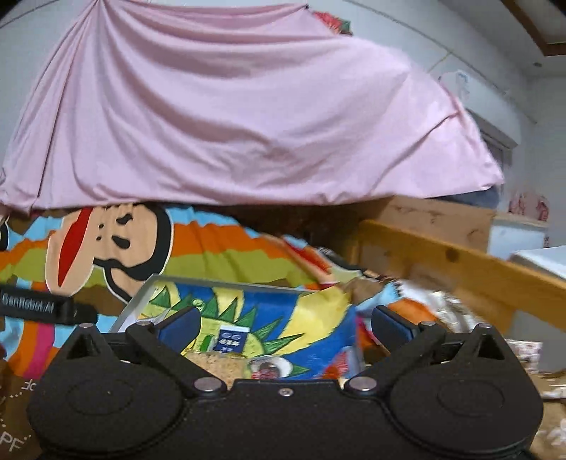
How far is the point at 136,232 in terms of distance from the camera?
493 millimetres

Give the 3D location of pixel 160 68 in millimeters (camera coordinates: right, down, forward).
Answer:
(-362, -504, 570)

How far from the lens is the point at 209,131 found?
56.7 centimetres

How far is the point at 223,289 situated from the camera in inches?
17.69

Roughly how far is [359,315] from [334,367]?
5.53 inches

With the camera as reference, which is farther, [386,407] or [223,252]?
[223,252]

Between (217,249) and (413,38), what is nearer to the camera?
(217,249)

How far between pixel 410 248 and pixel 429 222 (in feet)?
0.21

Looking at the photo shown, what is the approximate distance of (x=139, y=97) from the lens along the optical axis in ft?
1.90

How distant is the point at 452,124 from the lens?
579 millimetres

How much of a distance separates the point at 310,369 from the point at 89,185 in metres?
0.65

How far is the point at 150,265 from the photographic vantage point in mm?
459

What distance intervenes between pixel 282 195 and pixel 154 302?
1.157 feet

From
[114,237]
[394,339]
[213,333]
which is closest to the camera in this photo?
[394,339]

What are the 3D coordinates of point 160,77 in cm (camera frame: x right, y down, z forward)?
(-35.0, -46.5, 56.6)

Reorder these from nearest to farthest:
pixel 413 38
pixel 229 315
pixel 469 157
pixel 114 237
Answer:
1. pixel 229 315
2. pixel 114 237
3. pixel 469 157
4. pixel 413 38

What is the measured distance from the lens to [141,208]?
545mm

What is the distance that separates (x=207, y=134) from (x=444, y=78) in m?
1.33

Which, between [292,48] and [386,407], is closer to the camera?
[386,407]

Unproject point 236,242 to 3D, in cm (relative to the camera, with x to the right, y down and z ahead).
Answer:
(-10.1, -0.4, 53.0)

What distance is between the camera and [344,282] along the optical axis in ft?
1.57

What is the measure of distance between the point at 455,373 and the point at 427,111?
2.374ft

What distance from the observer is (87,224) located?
0.47m
